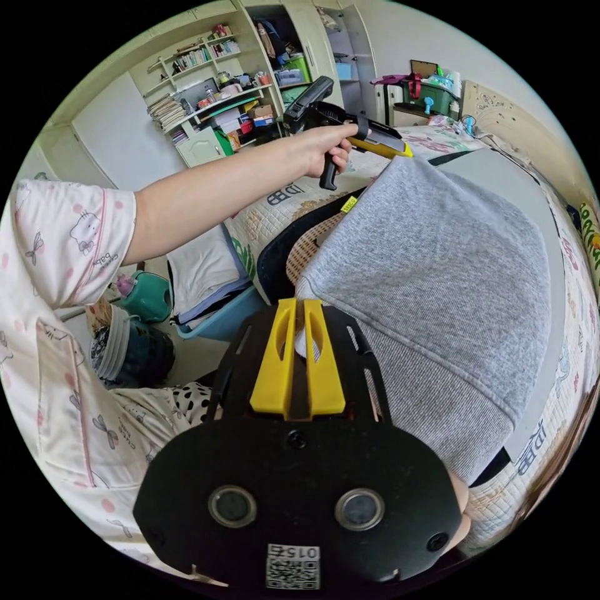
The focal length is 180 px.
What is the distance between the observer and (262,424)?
1.92 inches

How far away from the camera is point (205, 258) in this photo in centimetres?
65.8

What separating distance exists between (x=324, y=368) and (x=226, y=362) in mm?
45

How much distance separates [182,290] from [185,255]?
0.172 meters

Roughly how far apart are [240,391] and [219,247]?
71.4 centimetres

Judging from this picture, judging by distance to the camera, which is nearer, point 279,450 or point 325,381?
point 279,450

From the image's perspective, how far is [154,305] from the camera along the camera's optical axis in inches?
44.10

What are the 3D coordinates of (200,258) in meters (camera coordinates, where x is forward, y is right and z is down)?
(0.668, -0.426, -0.205)

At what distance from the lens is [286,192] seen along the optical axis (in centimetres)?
41.4

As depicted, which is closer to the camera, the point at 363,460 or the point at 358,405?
the point at 363,460

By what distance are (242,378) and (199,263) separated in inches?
29.55

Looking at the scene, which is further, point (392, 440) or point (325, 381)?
point (325, 381)

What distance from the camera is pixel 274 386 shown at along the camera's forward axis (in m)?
0.067

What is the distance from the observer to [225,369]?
0.073 m

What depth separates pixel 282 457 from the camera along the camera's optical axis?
40 millimetres

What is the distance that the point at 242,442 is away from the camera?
0.043 metres

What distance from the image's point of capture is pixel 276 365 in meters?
0.075

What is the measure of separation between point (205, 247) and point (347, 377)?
31.15 inches

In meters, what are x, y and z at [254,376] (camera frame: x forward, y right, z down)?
(0.071, -0.020, 0.030)

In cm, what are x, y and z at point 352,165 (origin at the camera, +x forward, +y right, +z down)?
(41.3, 15.2, -41.6)

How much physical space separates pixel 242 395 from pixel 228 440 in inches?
0.83
